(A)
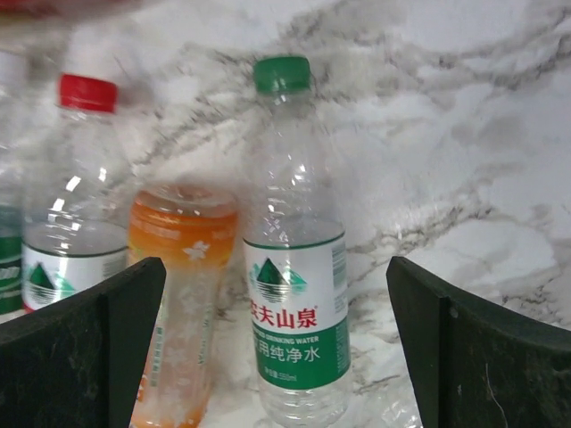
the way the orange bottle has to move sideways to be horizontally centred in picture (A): right.
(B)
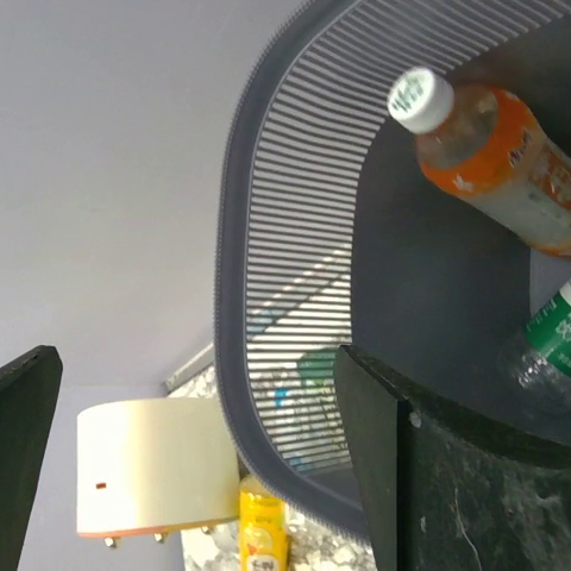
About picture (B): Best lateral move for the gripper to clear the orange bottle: left.
